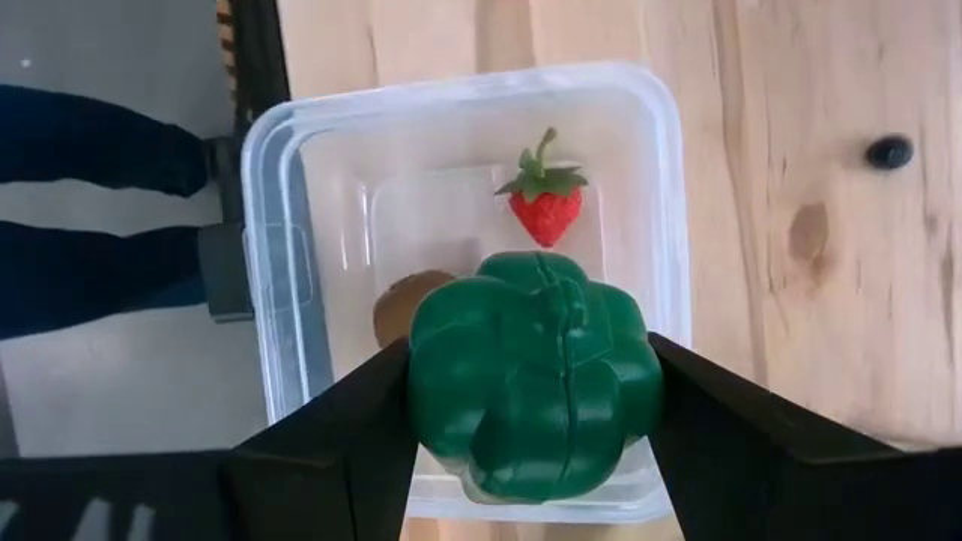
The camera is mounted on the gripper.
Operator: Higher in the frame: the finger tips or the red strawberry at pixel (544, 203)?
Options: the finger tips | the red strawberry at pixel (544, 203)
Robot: the red strawberry at pixel (544, 203)
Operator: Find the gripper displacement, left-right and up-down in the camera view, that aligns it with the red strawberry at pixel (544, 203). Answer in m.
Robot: 0.013 meters to the right; 0.008 meters up
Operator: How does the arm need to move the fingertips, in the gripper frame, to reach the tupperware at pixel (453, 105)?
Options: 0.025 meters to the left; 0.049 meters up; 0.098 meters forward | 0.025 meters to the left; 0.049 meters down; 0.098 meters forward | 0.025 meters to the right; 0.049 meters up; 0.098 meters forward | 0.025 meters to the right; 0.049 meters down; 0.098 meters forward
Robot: 0.025 meters to the left; 0.049 meters up; 0.098 meters forward
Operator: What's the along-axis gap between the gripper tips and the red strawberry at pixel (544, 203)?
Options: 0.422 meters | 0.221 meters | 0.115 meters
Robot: 0.115 meters
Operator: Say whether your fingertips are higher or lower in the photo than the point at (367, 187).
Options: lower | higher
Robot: lower
